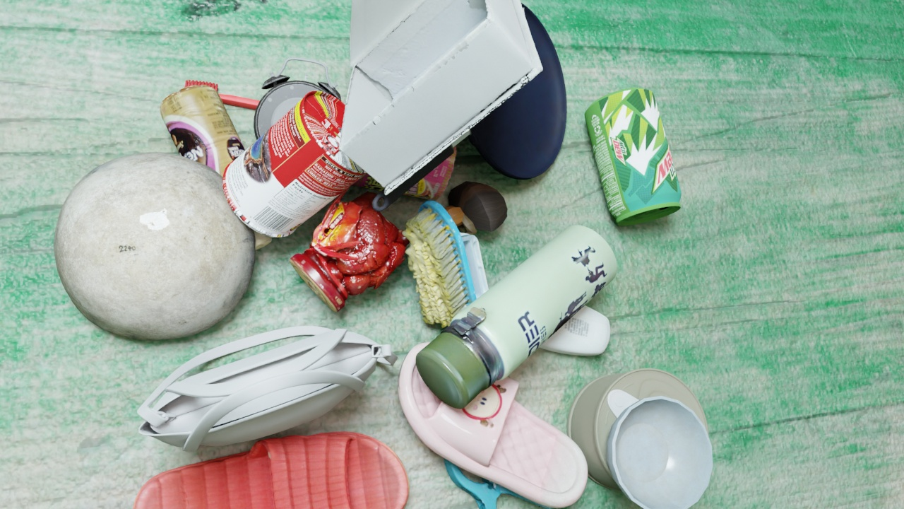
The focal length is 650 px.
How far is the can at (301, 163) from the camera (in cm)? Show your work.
Edge pixels: (231, 209), (344, 105)
True span ≈ 14.1 cm
Apparent span = √((344 − 231)² + (209 − 105)²) = 154 px
Depth = focal length × true span / apparent span = 650 × 14.1 / 154 = 59.5 cm
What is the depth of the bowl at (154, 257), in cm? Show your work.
Edge pixels: (54, 246), (254, 246)
True span ≈ 17.8 cm
Apparent span = 254 − 54 = 200 px
Depth = focal length × true span / apparent span = 650 × 17.8 / 200 = 57.9 cm
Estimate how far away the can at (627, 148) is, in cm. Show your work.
Edge pixels: (616, 91), (650, 220)
True span ≈ 15.5 cm
Apparent span = √((650 − 616)² + (220 − 91)²) = 133 px
Depth = focal length × true span / apparent span = 650 × 15.5 / 133 = 75.8 cm
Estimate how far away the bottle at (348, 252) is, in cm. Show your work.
Edge pixels: (293, 267), (374, 193)
True span ≈ 10.8 cm
Apparent span = √((374 − 293)² + (267 − 193)²) = 110 px
Depth = focal length × true span / apparent span = 650 × 10.8 / 110 = 63.8 cm
